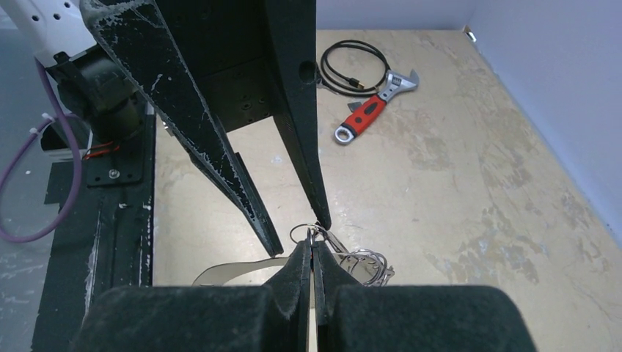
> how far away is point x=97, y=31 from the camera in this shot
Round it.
4 in
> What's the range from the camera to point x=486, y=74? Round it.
28 in
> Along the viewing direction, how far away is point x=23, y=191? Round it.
16 in
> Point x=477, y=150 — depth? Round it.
23 in
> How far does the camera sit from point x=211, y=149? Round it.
5 in
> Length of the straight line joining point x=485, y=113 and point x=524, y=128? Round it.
3 in
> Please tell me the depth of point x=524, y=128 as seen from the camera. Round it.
25 in
